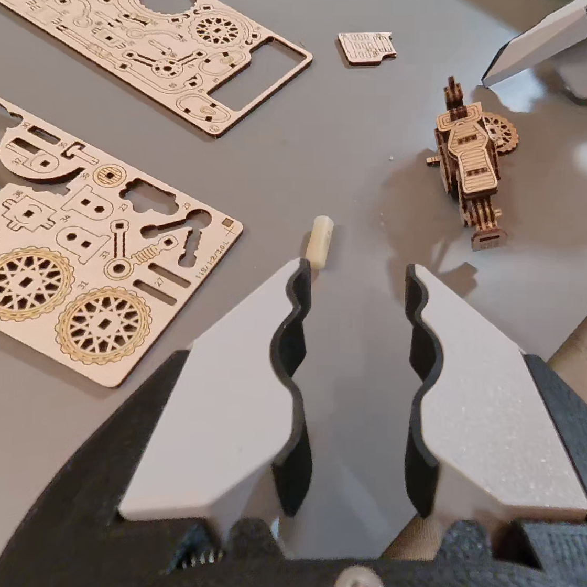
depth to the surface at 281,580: 5 cm
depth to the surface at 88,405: 17 cm
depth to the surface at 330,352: 18 cm
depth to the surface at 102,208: 21 cm
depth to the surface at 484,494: 6 cm
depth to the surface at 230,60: 26 cm
